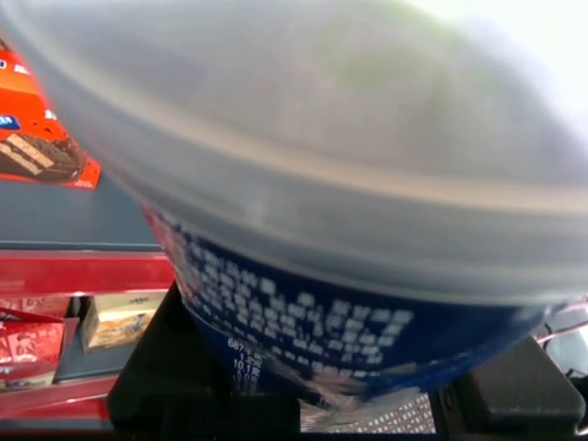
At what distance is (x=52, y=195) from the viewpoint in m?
0.37

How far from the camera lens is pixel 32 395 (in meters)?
0.63

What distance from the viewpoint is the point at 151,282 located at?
0.39 meters

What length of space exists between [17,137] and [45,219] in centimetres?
7.3

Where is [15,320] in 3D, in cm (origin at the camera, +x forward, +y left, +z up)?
(57.8, 40.4, -14.5)

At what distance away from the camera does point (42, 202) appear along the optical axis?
1.187 feet

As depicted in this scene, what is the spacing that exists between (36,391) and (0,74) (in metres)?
0.54

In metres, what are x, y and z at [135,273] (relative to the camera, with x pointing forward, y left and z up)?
(0.383, 0.151, -0.051)

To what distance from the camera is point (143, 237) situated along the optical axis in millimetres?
389

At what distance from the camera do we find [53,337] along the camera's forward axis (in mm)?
591

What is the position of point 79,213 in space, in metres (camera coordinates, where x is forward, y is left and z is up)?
(0.372, 0.200, 0.006)

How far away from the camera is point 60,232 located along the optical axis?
352mm

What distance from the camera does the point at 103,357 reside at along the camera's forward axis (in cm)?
70.3

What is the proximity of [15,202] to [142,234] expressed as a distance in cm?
10.9

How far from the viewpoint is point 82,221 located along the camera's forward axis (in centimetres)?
36.9
